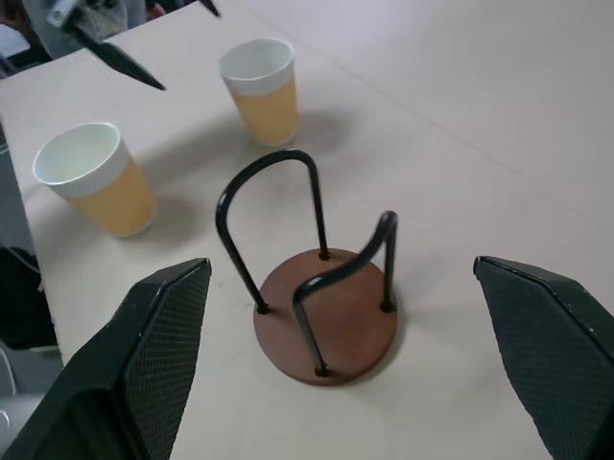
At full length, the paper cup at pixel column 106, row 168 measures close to 9.8 cm.
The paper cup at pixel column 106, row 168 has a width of 6.0 cm.
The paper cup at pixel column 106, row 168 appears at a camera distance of 28.8 cm.
